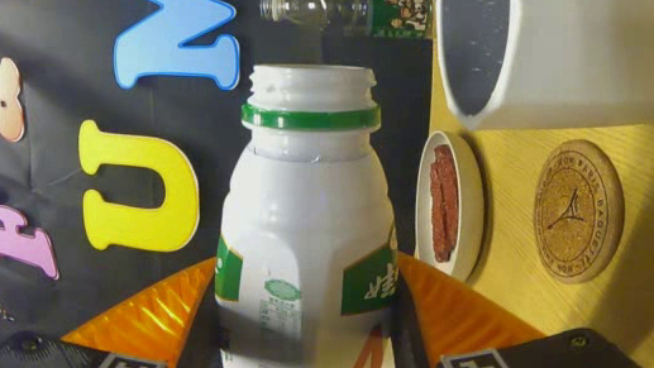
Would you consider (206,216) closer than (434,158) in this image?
No

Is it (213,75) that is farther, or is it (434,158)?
(213,75)

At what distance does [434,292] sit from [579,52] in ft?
0.275

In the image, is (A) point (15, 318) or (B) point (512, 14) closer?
(B) point (512, 14)

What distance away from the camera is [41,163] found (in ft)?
2.622

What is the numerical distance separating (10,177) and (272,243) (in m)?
1.062

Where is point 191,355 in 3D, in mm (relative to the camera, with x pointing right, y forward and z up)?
(-32, 92, -51)

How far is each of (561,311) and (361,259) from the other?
0.167 m

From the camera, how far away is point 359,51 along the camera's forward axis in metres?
0.651

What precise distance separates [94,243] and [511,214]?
88.0cm

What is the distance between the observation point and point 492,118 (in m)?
0.096

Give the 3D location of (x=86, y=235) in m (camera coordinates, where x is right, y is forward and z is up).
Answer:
(-0.543, 0.844, -0.167)

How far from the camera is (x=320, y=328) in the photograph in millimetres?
105

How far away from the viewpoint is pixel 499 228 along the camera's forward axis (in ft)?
0.996

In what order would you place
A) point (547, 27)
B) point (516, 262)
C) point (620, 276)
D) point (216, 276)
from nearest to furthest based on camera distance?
point (547, 27) → point (216, 276) → point (620, 276) → point (516, 262)

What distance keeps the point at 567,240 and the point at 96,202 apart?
872mm

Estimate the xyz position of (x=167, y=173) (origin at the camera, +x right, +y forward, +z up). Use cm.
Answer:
(-30.6, 76.4, 1.2)

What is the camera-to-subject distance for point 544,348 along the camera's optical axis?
7.6cm

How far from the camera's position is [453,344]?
3.60 inches

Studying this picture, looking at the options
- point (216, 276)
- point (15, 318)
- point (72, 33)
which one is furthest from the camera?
point (15, 318)

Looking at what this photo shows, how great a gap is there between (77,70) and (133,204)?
0.339 m

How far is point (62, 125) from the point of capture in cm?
75.9

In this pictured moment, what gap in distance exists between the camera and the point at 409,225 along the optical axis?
75.5cm
